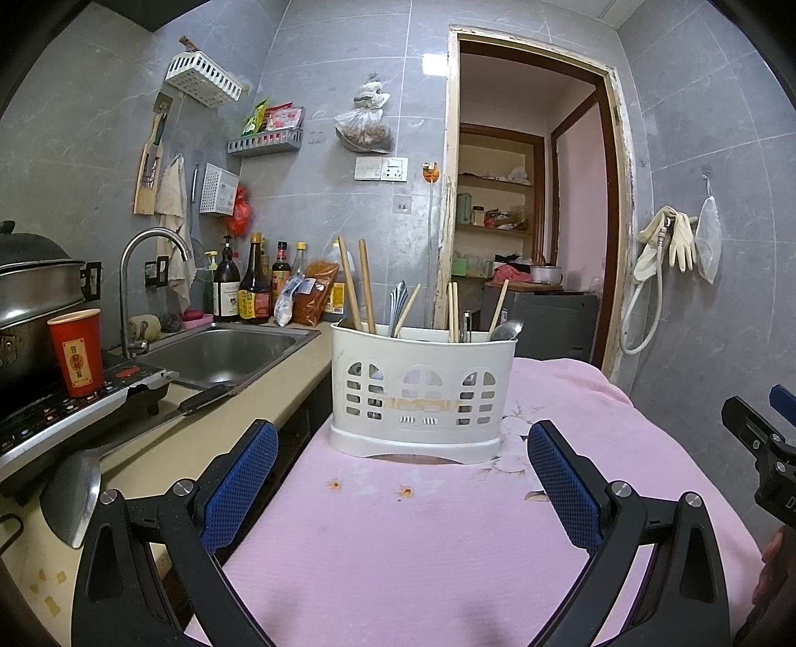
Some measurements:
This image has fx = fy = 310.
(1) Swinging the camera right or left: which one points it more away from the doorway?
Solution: left
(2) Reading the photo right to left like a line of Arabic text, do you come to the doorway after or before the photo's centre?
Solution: before
